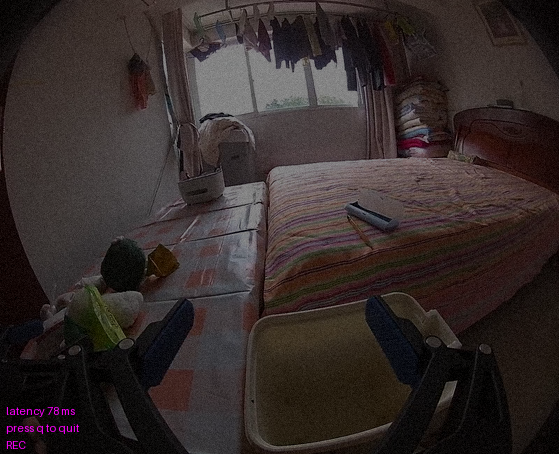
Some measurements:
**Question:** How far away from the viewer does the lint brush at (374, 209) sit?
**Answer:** 47.1 cm

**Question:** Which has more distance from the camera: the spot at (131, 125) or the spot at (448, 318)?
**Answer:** the spot at (131, 125)

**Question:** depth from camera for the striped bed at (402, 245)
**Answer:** 36.8 cm

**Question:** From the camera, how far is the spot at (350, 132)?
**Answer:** 252.8 cm

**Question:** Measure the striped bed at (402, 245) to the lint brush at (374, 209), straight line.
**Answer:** 13.1 cm

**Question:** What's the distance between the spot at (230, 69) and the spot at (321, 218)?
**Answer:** 277.0 cm

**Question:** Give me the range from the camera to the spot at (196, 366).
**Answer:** 20.0 cm

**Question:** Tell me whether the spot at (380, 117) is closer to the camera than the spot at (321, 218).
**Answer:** no

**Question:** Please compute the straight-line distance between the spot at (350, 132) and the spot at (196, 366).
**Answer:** 299.7 cm

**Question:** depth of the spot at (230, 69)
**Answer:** 211.3 cm

